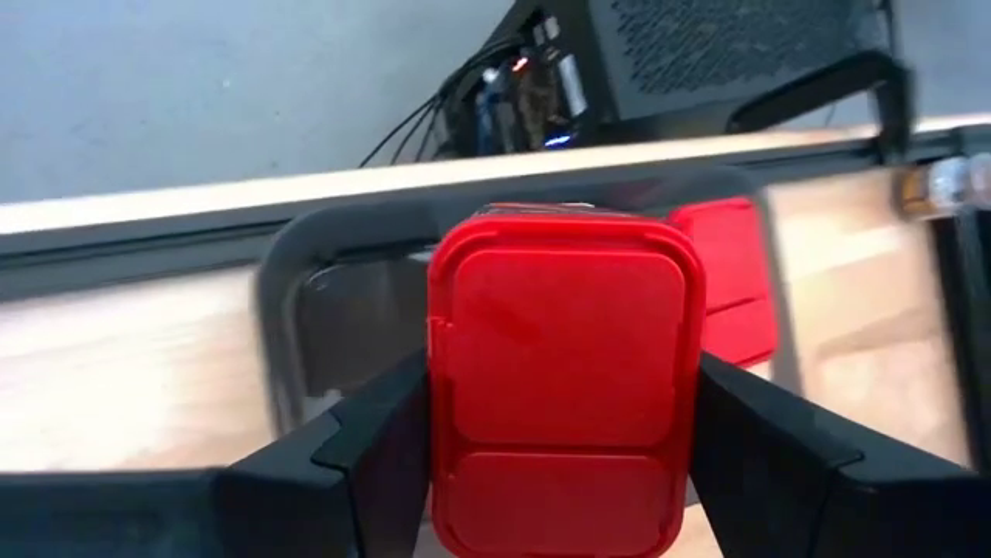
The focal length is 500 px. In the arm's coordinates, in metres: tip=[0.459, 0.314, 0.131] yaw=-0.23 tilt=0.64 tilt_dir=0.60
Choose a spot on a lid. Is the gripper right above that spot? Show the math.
Lid: at (440, 406)
Going straight down, the gripper lands at: (546, 371)
Gap right in the image ≈ -0.030 m
Gap up in the image ≈ -0.004 m
Image right, in the arm's axes = (cos(yaw), sin(yaw)) = (cos(-0.23), sin(-0.23)) = (0.974, -0.228)
Image up, in the arm's axes = (-sin(yaw), cos(yaw)) = (0.228, 0.974)
Move = gap right × image right + gap up × image up = -0.030 × (0.974, -0.228) + (-0.004) × (0.228, 0.974) = (-0.030, 0.003) m
Goal = tip + move = (0.459, 0.314) + (-0.030, 0.003) = (0.429, 0.317) m
Length of the move = √((-0.030)² + 0.003²) = 0.030 m
Lined up (within 0.02 m)? 0.030 ≥ 0.02, so no
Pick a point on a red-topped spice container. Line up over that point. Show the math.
Red-topped spice container: at (561, 388)
Going straight down, the gripper lands at: (546, 371)
Gap right in the image ≈ -0.012 m, ignoring height (the point only appears right of the landing spot because of the viewpoint)
Gap up in the image ≈ -0.001 m
Image right, in the arm's axes = (cos(yaw), sin(yaw)) = (cos(-0.23), sin(-0.23)) = (0.974, -0.228)
Image up, in the arm's axes = (-sin(yaw), cos(yaw)) = (0.228, 0.974)
Move = gap right × image right + gap up × image up = -0.012 × (0.974, -0.228) + (-0.001) × (0.228, 0.974) = (-0.012, 0.002) m
Goal = tip + move = (0.459, 0.314) + (-0.012, 0.002) = (0.447, 0.316) m
Length of the move = √((-0.012)² + 0.002²) = 0.012 m
Lined up to begin with (within 0.02 m)? 0.012 < 0.02, so yes
